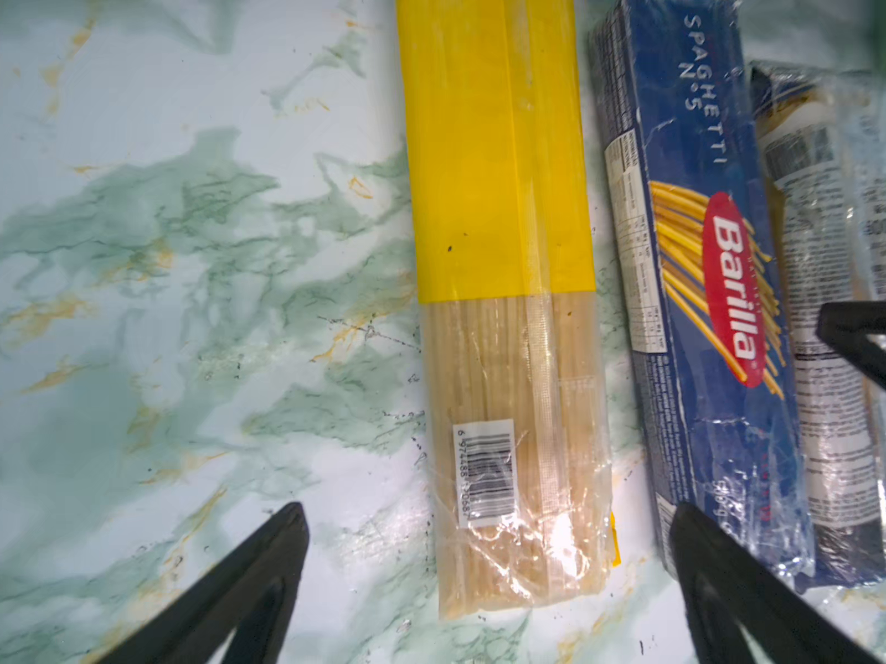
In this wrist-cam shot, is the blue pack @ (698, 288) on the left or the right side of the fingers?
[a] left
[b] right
b
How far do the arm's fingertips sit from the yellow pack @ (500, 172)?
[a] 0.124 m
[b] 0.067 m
a
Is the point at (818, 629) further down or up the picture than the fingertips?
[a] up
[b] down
b
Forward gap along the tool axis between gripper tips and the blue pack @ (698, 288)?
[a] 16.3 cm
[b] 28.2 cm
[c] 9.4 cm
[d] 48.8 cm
c
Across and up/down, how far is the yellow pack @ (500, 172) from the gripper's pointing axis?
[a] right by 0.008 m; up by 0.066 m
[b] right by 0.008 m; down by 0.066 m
a
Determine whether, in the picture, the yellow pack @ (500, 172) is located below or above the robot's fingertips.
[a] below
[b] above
b
